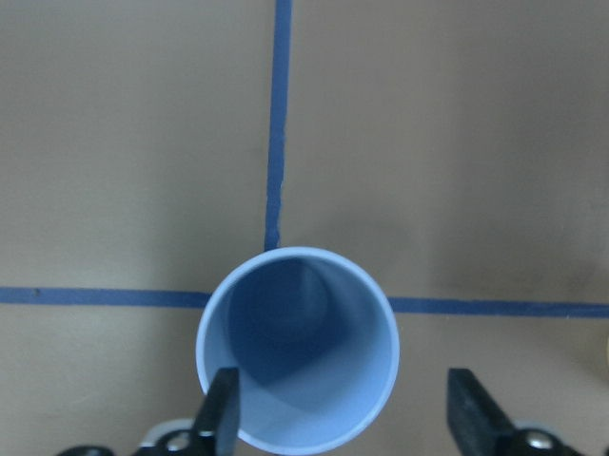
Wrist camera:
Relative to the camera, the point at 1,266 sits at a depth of 31.2 centimeters.
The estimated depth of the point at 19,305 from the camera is 31.4 centimeters.
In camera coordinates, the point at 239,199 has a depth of 32.1 centimeters.
